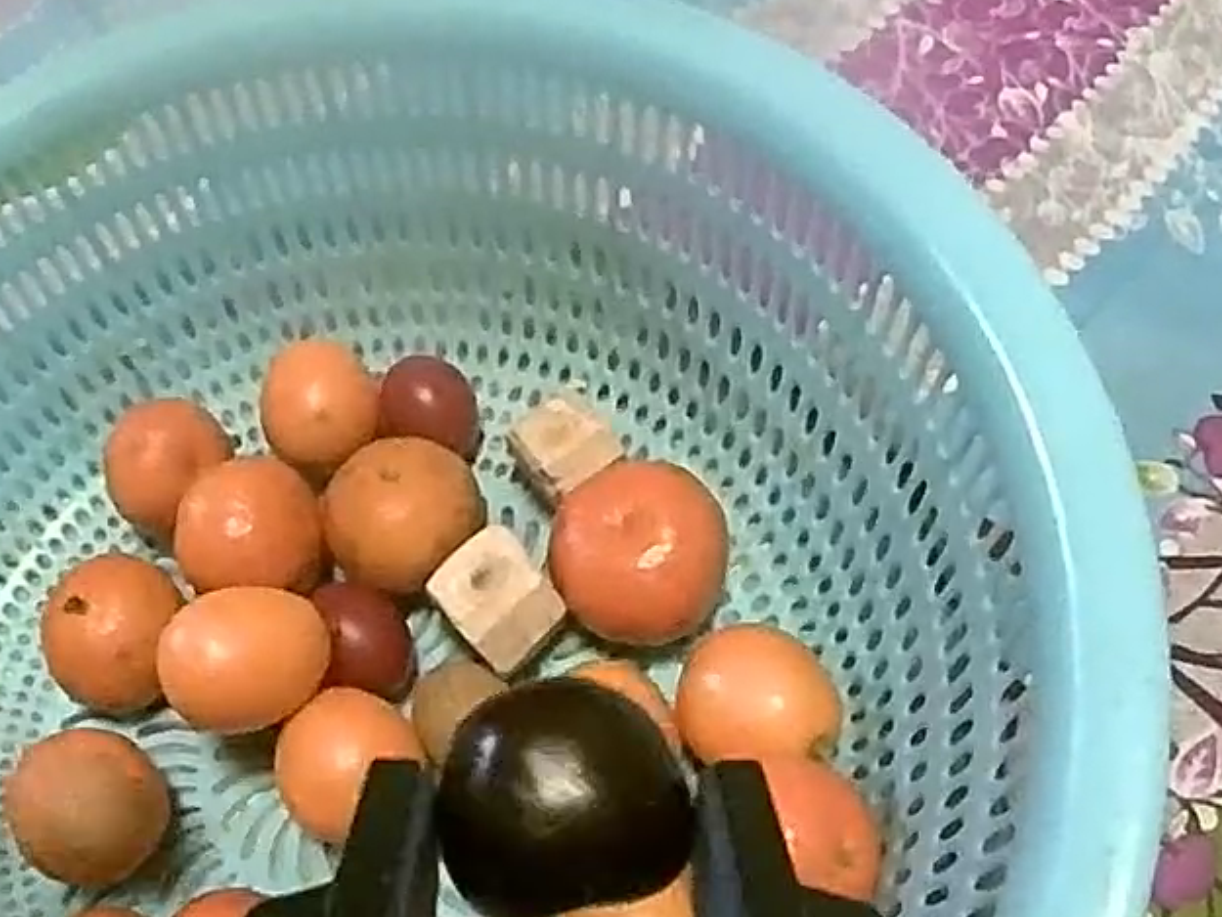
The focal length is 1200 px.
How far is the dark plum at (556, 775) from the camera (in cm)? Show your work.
Real span ~ 2.3 cm
Edges: (535, 681), (586, 908)
Span in pixels = sqrt((586 - 535)**2 + (908 - 681)**2) = 233 px
Distance = focal length * real span / span in pixels = 1200 * 2.3 / 233 = 11.8 cm
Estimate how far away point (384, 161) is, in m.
0.31
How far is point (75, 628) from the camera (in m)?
0.29
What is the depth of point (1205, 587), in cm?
27.1
